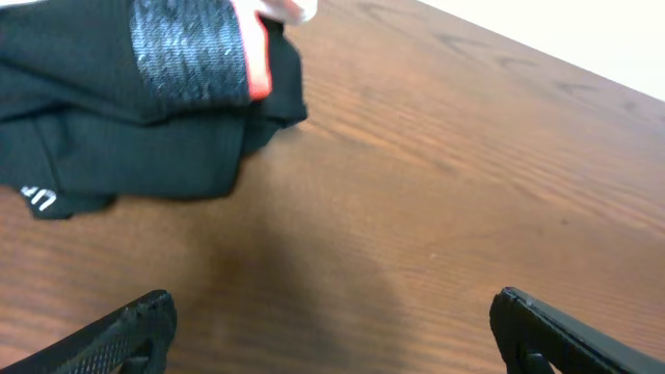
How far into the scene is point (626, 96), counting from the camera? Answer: The camera is 556 mm from point (626, 96).
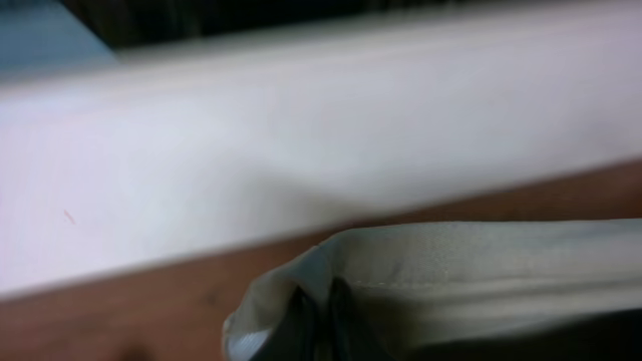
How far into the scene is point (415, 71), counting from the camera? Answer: The camera is 467 mm from point (415, 71).
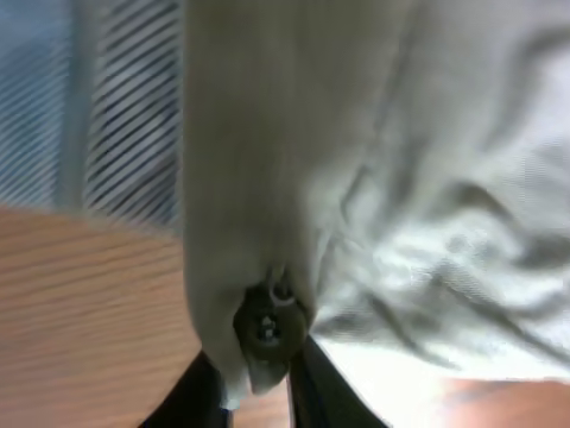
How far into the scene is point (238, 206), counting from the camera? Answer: The camera is 105 mm from point (238, 206).
